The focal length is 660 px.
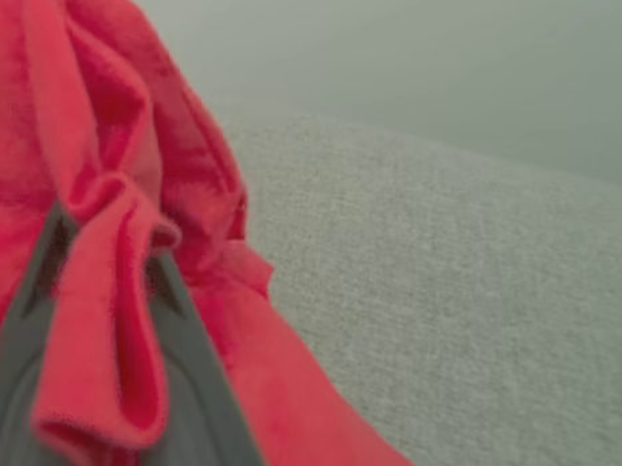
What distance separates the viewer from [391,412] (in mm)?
214

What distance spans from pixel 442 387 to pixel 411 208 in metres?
0.088

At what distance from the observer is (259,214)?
0.883ft

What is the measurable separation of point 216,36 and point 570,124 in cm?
32.4

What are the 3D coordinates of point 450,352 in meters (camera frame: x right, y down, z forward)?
(0.043, 0.038, 0.237)

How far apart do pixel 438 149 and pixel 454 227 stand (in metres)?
0.059

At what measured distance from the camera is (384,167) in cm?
31.2

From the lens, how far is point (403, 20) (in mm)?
607

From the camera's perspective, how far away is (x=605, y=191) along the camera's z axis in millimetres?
332

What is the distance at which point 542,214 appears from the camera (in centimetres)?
30.8

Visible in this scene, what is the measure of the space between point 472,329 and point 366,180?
8.3 centimetres

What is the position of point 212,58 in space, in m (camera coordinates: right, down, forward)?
(-0.094, -0.176, 0.658)

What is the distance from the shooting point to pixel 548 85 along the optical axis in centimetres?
63.4

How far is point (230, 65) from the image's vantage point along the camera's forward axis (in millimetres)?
661

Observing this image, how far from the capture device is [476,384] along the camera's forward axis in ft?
0.752

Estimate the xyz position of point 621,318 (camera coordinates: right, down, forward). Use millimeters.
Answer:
(102, 28, 265)
